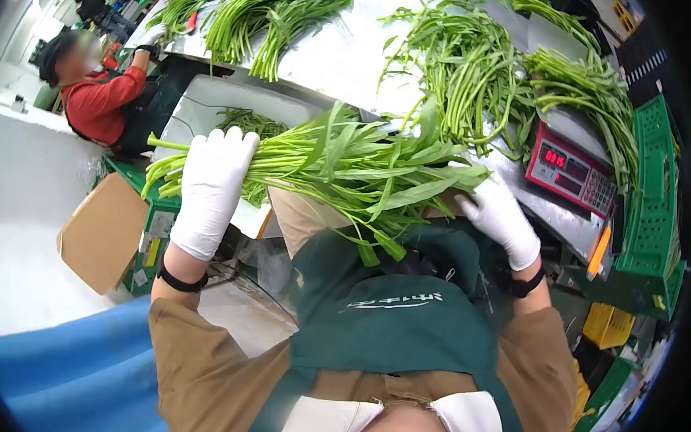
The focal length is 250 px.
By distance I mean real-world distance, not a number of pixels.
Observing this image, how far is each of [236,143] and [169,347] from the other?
0.271 metres

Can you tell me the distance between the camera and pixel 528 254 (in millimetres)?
280

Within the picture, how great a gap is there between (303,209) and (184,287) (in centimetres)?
30.3

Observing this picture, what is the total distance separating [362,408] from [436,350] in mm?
116

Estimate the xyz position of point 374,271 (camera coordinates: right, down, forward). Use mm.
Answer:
(56, 106, 457)

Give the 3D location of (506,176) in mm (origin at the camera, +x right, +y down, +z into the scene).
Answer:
(325, -75, 409)

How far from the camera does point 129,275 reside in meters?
0.600

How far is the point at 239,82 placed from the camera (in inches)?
29.89

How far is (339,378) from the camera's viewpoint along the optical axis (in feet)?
0.670

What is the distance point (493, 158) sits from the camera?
41.4 centimetres

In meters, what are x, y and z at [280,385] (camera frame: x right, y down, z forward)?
(-0.059, 0.167, 0.191)

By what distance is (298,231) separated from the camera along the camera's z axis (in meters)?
0.535

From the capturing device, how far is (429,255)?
494 mm

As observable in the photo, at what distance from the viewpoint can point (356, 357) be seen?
231 millimetres

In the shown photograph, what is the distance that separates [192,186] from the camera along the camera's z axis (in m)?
0.229

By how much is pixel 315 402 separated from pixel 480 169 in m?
0.354
